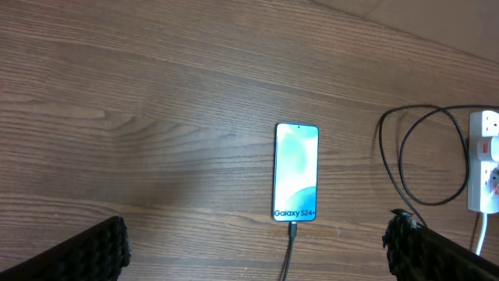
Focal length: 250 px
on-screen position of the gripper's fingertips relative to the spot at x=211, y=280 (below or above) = above
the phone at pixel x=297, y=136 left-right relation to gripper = right
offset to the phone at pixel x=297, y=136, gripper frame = 0.078 m to the right, then 0.103 m down, then 0.306 m forward
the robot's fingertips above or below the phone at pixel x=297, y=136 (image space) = below
